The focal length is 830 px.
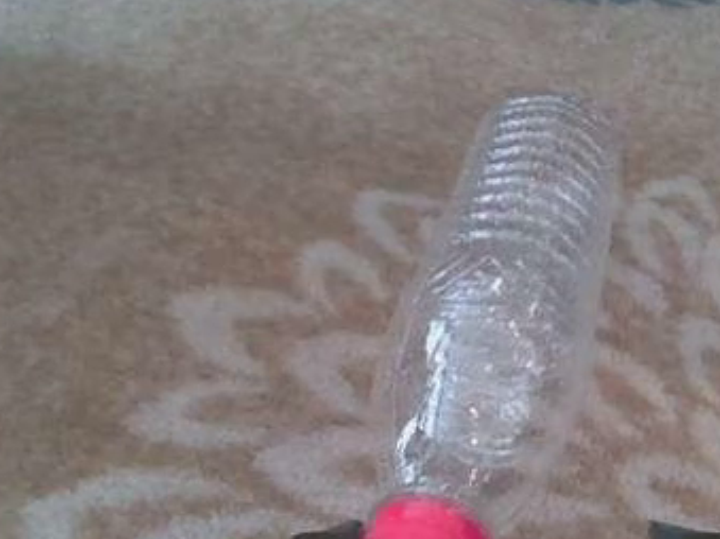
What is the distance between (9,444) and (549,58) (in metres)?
0.377

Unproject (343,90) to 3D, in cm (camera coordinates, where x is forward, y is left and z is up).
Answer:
(45.4, 0.7, 9.4)

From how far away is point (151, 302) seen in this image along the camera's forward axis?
1.027 ft

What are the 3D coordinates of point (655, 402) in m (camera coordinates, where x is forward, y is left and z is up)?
(0.284, -0.105, -0.047)

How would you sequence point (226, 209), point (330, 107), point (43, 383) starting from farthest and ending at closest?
point (330, 107) > point (226, 209) > point (43, 383)

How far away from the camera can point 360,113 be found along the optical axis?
435 millimetres

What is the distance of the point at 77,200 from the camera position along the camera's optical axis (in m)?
0.360

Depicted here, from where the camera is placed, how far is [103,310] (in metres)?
0.309

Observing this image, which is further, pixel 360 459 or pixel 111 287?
pixel 111 287

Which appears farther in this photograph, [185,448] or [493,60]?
[493,60]

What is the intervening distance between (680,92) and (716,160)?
78mm

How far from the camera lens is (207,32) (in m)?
0.495

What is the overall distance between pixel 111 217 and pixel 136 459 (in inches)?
5.01

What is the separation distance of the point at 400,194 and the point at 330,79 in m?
0.111

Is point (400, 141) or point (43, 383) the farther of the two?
point (400, 141)

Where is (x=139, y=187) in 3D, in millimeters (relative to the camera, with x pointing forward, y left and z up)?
(370, 91, 33)

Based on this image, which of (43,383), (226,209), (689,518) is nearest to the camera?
(689,518)

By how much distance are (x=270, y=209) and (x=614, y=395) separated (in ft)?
0.541

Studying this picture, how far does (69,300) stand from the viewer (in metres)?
0.312

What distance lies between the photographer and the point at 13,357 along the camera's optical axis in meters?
0.288

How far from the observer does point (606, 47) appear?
20.73 inches

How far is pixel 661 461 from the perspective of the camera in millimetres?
262

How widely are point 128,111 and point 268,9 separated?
0.147 metres
